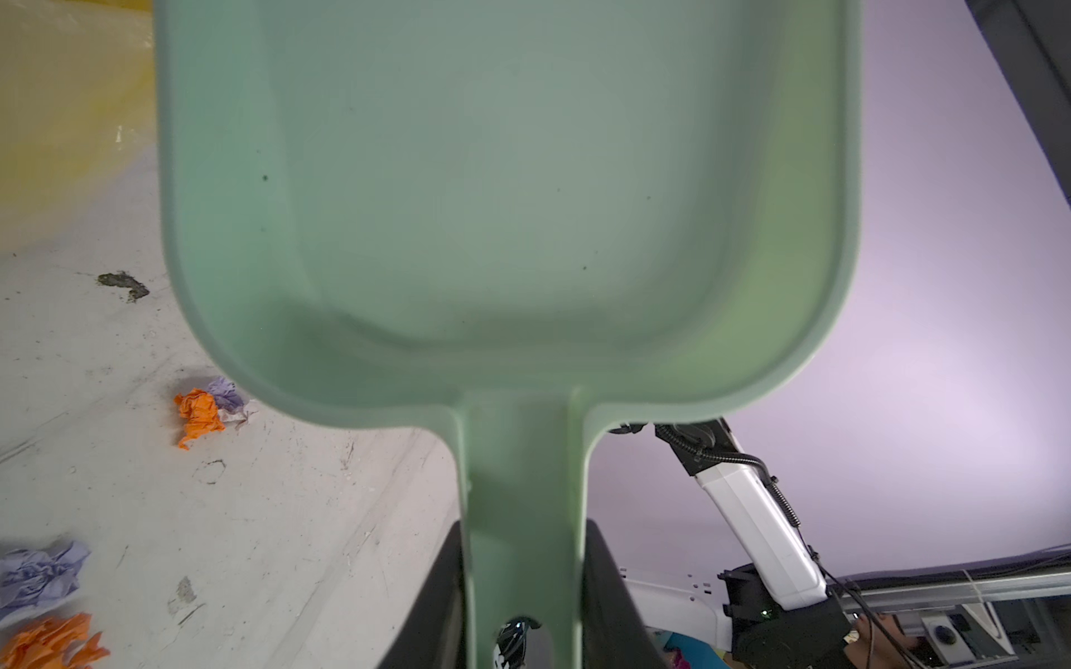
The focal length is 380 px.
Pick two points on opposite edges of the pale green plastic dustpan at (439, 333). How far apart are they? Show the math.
True size ≈ 12.3 cm
Edge pixels: (196, 333), (824, 333)
Size in the image = 824 − 196 = 628 px
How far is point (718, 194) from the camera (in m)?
0.09
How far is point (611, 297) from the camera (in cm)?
9.9
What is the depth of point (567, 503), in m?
0.08
